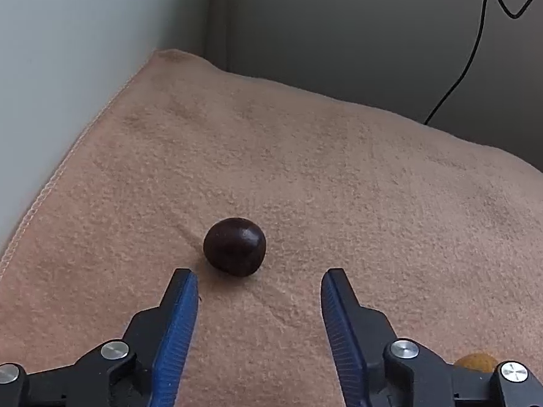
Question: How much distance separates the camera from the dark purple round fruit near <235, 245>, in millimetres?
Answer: 147 mm

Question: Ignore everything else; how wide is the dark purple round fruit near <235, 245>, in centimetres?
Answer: 2.5 cm

